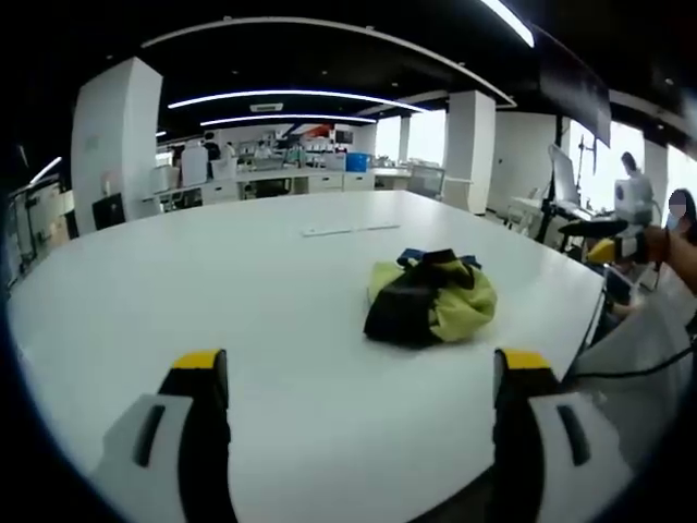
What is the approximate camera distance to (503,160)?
417.2cm

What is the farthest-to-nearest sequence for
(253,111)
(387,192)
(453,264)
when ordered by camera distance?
(253,111), (387,192), (453,264)

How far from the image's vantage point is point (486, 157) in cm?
385.2

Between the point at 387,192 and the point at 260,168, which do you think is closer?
the point at 387,192

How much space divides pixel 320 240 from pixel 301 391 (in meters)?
0.404

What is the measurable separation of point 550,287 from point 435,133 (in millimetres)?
6031

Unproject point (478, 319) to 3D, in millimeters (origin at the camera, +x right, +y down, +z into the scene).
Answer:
(152, 78, 253)

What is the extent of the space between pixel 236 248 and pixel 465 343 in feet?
1.639

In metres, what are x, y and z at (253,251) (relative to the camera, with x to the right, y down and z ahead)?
(-0.237, -0.015, 0.485)

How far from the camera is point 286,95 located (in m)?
4.599

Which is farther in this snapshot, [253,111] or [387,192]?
[253,111]

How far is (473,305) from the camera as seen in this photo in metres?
0.262

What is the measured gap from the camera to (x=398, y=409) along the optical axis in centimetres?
17.7

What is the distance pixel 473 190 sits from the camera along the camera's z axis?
4002 mm

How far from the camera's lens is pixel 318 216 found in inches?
29.86

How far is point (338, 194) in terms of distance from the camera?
1.130 meters

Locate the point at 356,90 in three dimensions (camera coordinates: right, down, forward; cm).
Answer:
(-2.1, -401.3, 448.8)

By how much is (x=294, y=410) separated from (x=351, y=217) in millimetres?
642

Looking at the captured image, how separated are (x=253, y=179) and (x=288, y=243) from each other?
2046 mm

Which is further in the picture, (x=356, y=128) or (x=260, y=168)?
(x=356, y=128)

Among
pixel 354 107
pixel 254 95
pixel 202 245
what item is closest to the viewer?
pixel 202 245

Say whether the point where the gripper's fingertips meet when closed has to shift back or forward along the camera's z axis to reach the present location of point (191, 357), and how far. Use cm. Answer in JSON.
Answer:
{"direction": "back", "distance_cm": 5.2}

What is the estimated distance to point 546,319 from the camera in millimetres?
278

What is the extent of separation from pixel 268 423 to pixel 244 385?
52mm

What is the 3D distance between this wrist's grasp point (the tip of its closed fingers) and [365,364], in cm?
12.3

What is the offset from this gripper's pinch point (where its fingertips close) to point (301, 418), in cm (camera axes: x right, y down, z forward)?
(-4.8, 9.3, 3.9)

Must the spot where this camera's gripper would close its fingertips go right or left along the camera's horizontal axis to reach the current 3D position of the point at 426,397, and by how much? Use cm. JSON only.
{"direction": "right", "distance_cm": 7.0}
